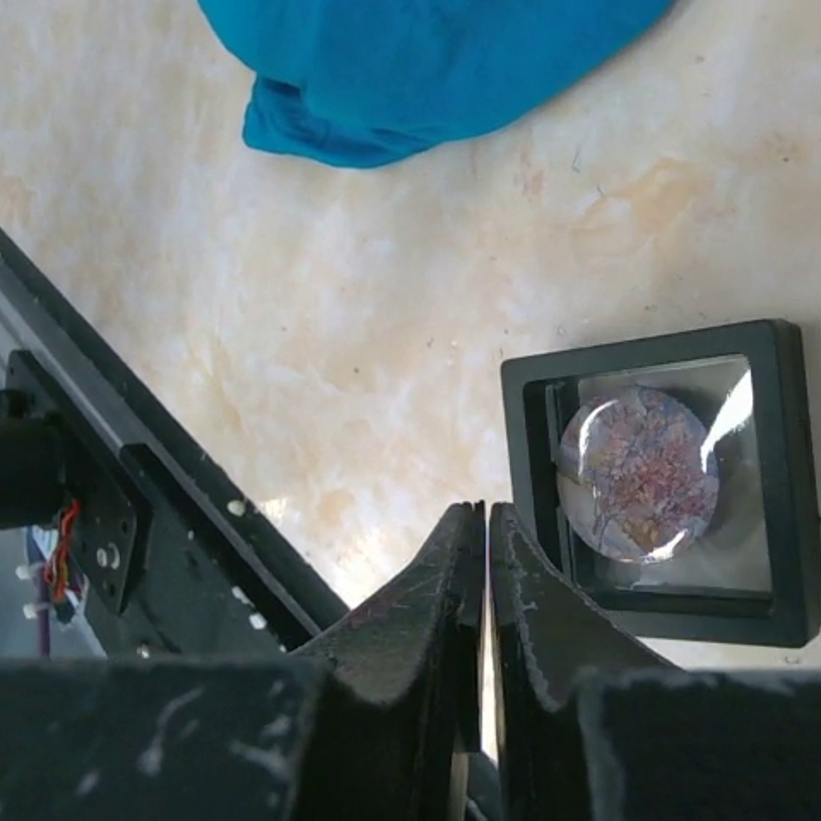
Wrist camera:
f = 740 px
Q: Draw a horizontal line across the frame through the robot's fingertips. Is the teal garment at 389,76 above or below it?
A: above
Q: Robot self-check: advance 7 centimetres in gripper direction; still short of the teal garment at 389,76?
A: yep
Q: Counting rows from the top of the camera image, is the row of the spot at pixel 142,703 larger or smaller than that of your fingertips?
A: larger
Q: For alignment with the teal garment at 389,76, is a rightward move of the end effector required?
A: nope
